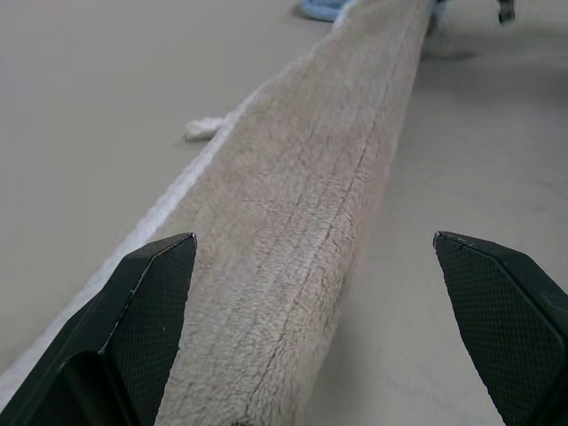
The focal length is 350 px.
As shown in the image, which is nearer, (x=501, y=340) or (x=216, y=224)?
(x=501, y=340)

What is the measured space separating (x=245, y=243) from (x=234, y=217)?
0.012 m

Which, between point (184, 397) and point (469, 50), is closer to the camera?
point (184, 397)

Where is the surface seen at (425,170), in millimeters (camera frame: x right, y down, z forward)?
(78, -24, 191)

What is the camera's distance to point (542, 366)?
0.061 metres

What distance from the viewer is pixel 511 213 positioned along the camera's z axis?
175mm

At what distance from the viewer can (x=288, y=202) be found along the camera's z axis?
0.133 meters

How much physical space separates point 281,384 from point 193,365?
2.8cm

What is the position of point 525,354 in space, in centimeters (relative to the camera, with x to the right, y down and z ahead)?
(4.6, 2.7, 6.5)

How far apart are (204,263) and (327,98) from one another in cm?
10.5

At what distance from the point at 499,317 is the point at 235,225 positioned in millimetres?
84

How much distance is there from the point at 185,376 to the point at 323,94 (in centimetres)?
14.0

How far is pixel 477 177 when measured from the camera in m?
0.192

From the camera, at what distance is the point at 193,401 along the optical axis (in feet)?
0.292

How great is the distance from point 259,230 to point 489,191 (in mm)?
135

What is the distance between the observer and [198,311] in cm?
10.5

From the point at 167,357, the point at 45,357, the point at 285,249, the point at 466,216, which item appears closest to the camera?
the point at 45,357

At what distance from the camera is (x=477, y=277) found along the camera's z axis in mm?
82

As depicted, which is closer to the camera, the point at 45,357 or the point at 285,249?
the point at 45,357

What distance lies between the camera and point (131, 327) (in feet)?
0.213

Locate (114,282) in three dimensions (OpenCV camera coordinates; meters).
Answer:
(-0.034, 0.014, 0.069)

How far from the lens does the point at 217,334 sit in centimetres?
10.2

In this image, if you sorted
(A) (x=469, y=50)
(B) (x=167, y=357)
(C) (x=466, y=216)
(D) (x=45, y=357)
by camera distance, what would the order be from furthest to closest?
(A) (x=469, y=50)
(C) (x=466, y=216)
(B) (x=167, y=357)
(D) (x=45, y=357)
